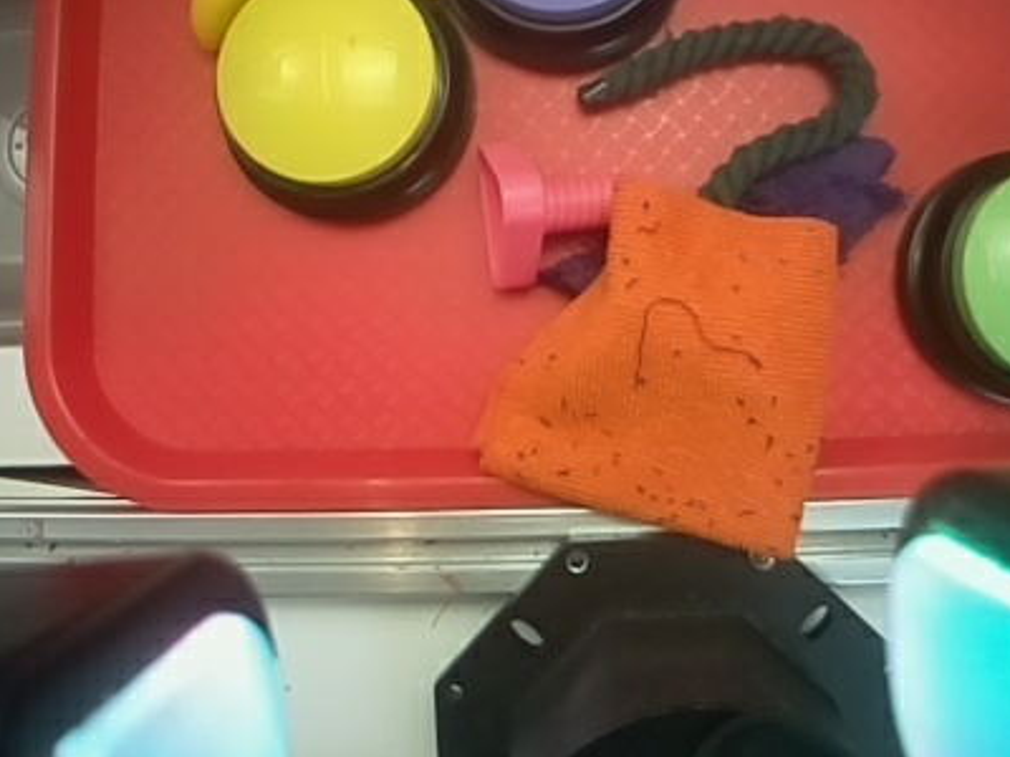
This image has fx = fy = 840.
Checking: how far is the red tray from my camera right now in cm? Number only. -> 27.3
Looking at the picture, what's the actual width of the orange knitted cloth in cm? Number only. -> 8.7
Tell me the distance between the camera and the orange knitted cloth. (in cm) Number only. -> 24.1
